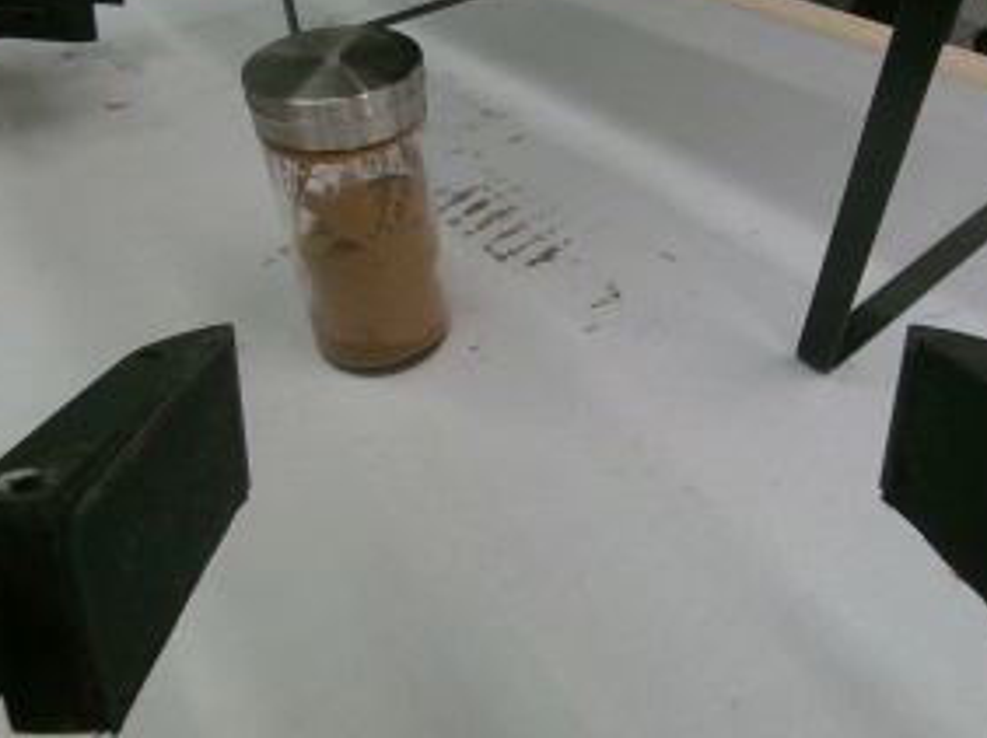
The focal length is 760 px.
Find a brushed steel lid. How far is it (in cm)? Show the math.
Position in the image: (330, 82)
Edge pixels: (247, 97), (422, 81)
Span in the image = sqrt((422 - 247)**2 + (97 - 81)**2) = 176 px
Real span ~ 4.4 cm
Distance from the camera = focal length * real span / span in the image = 760 * 4.4 / 176 = 19.0 cm
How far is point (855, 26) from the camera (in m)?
0.50
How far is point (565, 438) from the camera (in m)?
0.23
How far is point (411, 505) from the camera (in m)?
0.22
